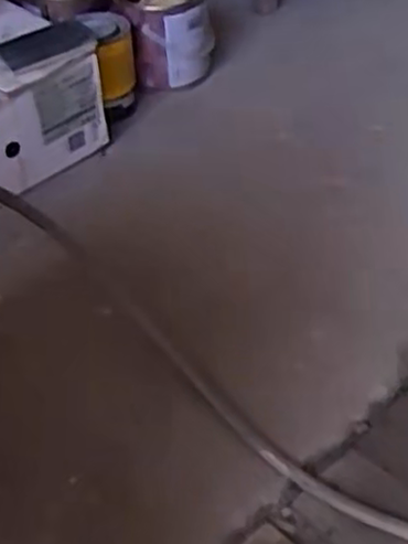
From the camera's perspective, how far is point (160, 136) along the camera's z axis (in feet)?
4.146

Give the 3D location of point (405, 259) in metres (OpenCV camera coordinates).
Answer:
(0.270, -0.016, 1.030)

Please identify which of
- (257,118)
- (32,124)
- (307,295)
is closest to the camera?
(307,295)

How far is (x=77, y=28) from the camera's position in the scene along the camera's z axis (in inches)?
44.55

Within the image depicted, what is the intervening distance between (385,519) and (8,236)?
65.0cm

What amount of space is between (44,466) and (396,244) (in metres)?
0.544

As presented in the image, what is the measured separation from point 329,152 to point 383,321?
357 millimetres

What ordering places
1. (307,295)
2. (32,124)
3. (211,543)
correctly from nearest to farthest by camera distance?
(211,543) < (307,295) < (32,124)

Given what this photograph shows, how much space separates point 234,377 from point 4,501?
285mm

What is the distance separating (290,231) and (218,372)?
0.260 m

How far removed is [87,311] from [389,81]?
703 mm

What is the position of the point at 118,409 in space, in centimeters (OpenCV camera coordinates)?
(-9.8, 15.8, 89.3)

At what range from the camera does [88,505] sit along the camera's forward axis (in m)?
0.798

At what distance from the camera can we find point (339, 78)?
1358 mm

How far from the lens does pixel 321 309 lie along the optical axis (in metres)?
0.982

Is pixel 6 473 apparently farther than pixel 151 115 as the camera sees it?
No

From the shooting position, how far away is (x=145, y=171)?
120.0 cm

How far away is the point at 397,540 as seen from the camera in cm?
74.6

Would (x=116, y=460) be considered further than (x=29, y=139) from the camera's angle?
No

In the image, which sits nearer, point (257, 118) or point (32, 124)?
point (32, 124)

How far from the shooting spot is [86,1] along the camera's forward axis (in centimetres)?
127.9

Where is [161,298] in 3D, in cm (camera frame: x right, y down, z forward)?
(-5.5, 3.4, 100.4)

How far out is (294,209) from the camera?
1112 mm
